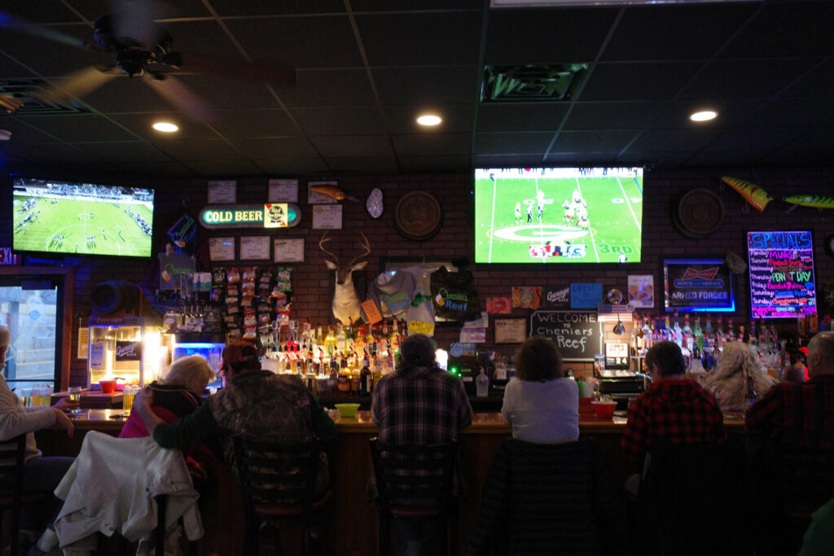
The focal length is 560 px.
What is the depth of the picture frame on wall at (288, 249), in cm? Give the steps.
Edges: (273, 250), (304, 250)
Real span ≈ 35.3 cm
Span in pixels = 304 - 273 = 31 px
Distance from the camera = focal length · real span / span in pixels = 560 · 35.3 / 31 = 637.7 cm
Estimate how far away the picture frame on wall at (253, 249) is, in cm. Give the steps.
Edges: (239, 248), (270, 248)
Real span ≈ 35.4 cm
Span in pixels = 270 - 239 = 31 px
Distance from the camera = focal length · real span / span in pixels = 560 · 35.4 / 31 = 639.5 cm
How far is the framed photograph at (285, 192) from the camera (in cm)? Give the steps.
Edges: (268, 190), (298, 190)
Real span ≈ 34.4 cm
Span in pixels = 298 - 268 = 30 px
Distance from the camera = focal length · real span / span in pixels = 560 · 34.4 / 30 = 642.1 cm
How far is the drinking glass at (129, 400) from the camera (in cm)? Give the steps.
Edges: (137, 384), (125, 416)
Real span ≈ 29.1 cm
Span in pixels = √((137 - 125)² + (416 - 384)²) = 34 px
Distance from the camera = focal length · real span / span in pixels = 560 · 29.1 / 34 = 479.3 cm
